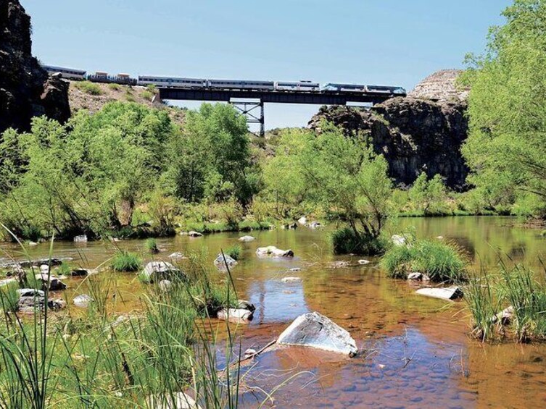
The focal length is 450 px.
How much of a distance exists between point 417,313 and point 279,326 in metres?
3.01

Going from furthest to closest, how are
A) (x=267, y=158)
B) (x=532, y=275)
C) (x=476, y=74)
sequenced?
(x=267, y=158) → (x=476, y=74) → (x=532, y=275)

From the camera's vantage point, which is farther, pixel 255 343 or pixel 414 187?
pixel 414 187

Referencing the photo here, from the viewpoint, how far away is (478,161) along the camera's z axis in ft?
74.0

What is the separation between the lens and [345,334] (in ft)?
24.1

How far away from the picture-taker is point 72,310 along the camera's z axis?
7.85 m

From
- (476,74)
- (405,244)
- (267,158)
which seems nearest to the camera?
(405,244)

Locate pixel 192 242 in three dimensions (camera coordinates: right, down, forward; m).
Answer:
(-4.09, 1.91, 22.93)

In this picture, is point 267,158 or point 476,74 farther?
point 267,158

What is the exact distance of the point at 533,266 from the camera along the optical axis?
1446cm

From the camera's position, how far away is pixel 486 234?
29.5 meters

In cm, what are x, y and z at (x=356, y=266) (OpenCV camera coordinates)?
(279, 209, 1531)

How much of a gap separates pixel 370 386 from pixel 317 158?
44.2 ft

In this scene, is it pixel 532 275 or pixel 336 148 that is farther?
pixel 336 148

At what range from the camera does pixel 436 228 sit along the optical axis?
35127 millimetres

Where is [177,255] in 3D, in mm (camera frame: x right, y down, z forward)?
(-3474, 1866, 16382)

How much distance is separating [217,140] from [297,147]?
55.7 feet

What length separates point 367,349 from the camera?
7.22 meters

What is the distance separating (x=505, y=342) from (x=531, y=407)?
2256mm

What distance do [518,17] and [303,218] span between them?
26868mm

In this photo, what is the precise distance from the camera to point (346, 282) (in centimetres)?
1268

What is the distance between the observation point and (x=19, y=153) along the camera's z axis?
26115 mm

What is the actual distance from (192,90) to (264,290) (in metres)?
72.4
